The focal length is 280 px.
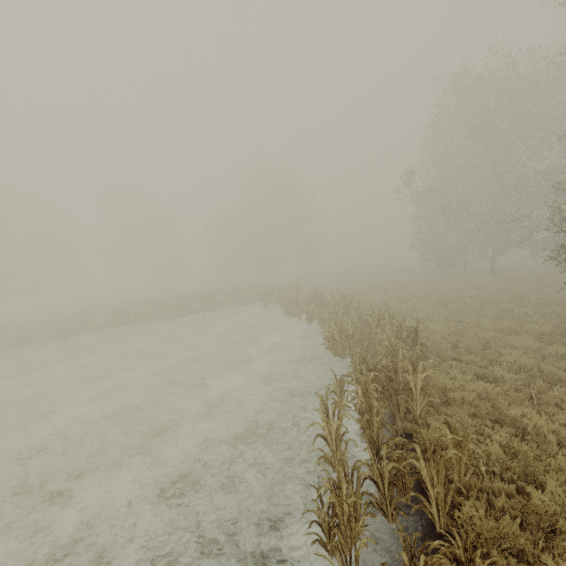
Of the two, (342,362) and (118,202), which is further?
(118,202)

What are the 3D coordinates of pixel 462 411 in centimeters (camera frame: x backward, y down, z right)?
(-723, 329, 460)

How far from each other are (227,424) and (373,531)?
5.22 m

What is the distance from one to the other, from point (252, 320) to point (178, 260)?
3259 cm

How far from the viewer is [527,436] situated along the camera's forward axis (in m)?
6.36

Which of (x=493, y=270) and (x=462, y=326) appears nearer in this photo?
(x=462, y=326)

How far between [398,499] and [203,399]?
7.97 meters

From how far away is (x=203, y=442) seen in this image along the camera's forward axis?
8.17 meters

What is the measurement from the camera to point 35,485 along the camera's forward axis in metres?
7.25

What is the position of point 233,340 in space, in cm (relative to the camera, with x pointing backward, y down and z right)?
(-1747, 352, -303)

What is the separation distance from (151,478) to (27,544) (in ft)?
7.61

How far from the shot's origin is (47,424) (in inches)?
397

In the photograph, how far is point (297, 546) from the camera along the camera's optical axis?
485 cm

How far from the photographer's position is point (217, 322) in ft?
71.7

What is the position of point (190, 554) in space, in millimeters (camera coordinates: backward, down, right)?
(-5035, 4823, -1644)

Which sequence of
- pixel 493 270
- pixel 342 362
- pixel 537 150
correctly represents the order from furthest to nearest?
pixel 493 270 → pixel 537 150 → pixel 342 362

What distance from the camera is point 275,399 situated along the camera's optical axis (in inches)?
393

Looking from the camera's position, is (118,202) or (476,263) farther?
(118,202)

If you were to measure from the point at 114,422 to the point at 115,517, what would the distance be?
4.43m

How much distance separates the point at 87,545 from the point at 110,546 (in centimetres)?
51

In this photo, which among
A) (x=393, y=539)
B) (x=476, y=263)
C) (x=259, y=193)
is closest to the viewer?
(x=393, y=539)
